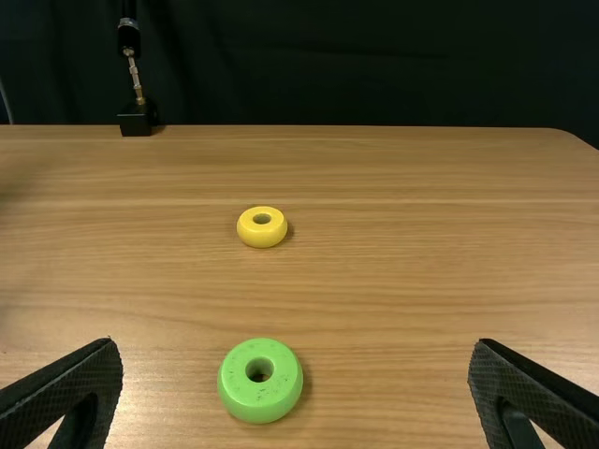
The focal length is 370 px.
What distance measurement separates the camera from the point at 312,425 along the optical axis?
0.716ft

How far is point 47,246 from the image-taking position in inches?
13.77

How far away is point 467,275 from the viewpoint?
0.323 metres

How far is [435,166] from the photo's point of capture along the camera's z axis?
19.31 inches

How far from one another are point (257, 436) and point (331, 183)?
30.3 centimetres

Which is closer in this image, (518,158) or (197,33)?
(518,158)

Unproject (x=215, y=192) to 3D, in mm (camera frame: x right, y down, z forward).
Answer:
(-92, -40, 431)

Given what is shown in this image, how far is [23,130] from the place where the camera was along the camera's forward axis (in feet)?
1.883

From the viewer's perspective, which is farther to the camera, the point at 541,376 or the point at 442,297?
the point at 442,297

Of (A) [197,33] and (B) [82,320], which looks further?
(A) [197,33]

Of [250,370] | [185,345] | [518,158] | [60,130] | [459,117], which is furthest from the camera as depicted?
[459,117]

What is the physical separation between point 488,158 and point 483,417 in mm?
502

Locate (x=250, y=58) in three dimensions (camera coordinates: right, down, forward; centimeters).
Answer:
(-7.6, -29.5, 63.6)

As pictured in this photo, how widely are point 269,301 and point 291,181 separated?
19.7 centimetres

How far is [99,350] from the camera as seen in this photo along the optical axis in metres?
0.086

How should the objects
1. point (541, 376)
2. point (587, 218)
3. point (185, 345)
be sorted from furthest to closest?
1. point (587, 218)
2. point (185, 345)
3. point (541, 376)

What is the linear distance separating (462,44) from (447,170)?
0.901 feet

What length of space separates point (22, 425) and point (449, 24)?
2.322 ft

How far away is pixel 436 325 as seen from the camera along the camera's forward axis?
0.280 metres

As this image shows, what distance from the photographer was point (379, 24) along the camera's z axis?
595mm

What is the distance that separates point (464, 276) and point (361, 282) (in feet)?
0.309

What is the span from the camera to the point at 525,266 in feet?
1.097

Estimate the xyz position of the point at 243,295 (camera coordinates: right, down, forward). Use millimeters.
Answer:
(-41, 57, 302)
